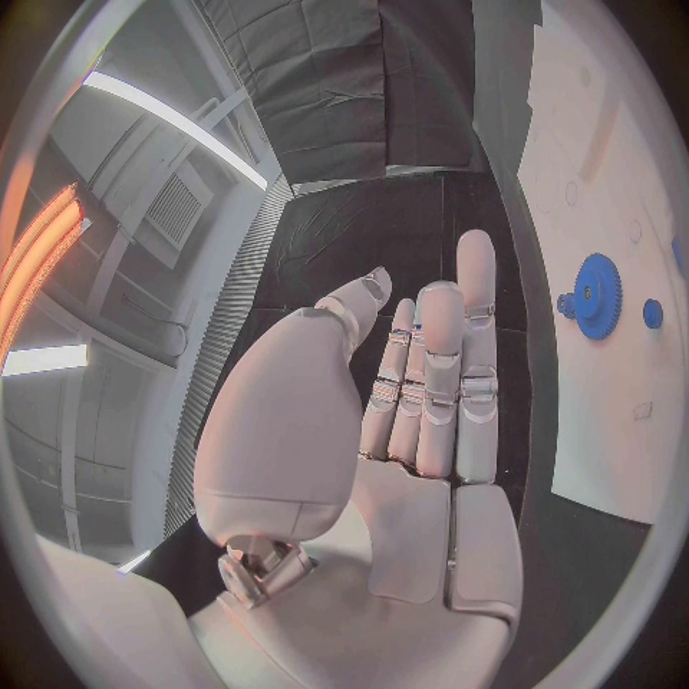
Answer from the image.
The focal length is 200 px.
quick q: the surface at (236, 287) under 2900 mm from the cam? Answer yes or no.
yes
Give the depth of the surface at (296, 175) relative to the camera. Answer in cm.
Roughly 107.8 cm.
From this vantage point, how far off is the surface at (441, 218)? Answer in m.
It's 0.784 m away.
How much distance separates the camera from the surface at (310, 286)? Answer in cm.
93.2 cm, roughly.
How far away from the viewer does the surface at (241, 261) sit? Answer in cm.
I'd say 129.1 cm.
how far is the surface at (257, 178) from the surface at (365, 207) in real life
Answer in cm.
Best guess: 110.4 cm.
